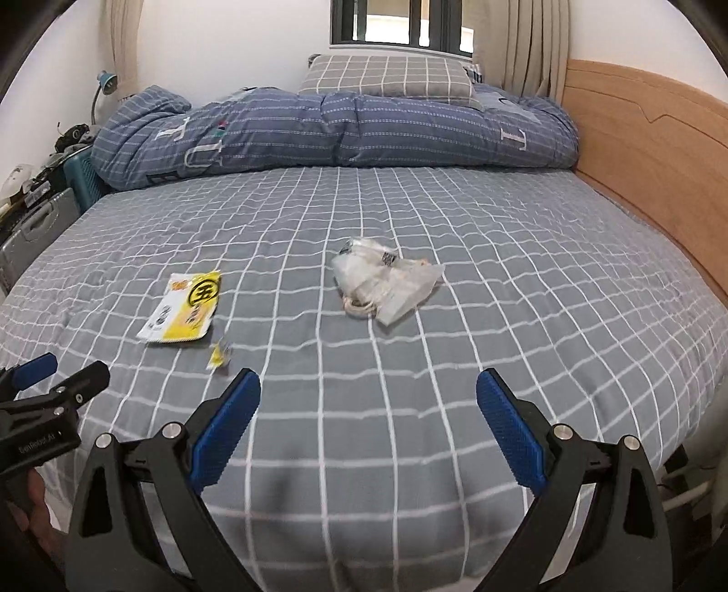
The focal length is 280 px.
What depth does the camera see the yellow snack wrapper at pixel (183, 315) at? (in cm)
~25.2 centimeters
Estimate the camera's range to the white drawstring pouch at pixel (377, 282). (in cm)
~27.1 centimeters
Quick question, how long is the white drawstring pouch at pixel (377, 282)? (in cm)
~9.7 centimeters
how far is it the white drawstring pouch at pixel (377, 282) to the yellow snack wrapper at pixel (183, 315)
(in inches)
~8.3 inches
